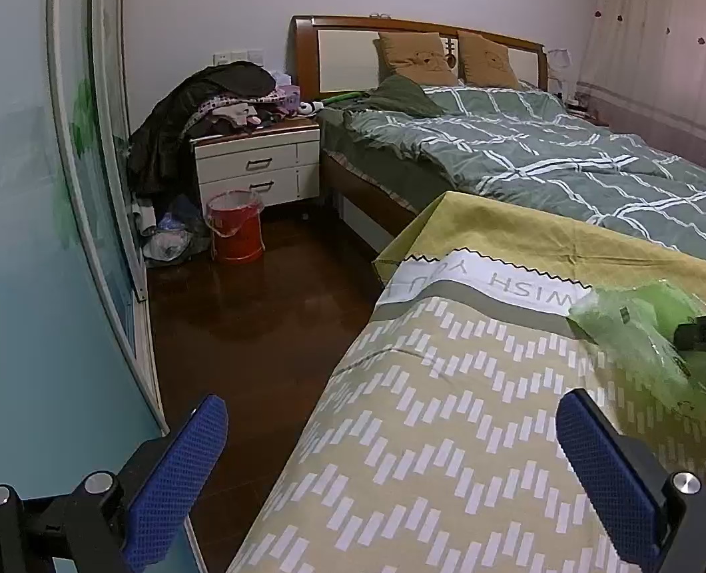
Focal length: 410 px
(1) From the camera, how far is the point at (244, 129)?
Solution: Roughly 163.7 centimetres.
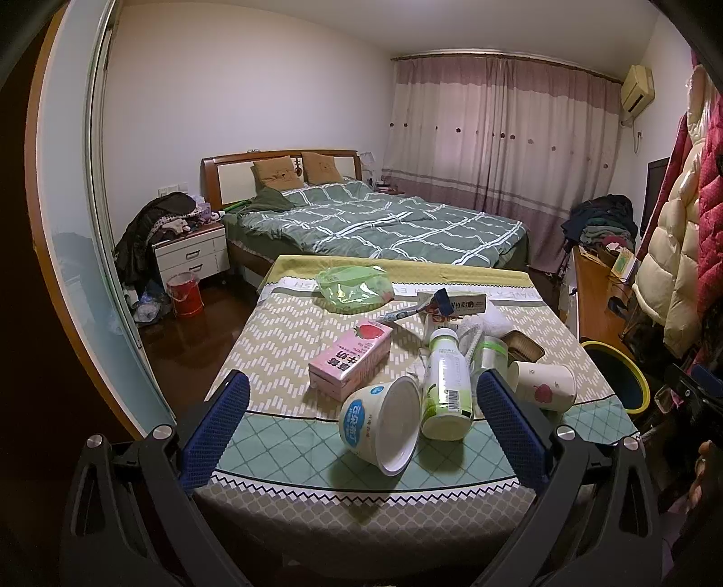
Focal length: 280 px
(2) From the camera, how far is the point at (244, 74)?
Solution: Roughly 174.9 centimetres.
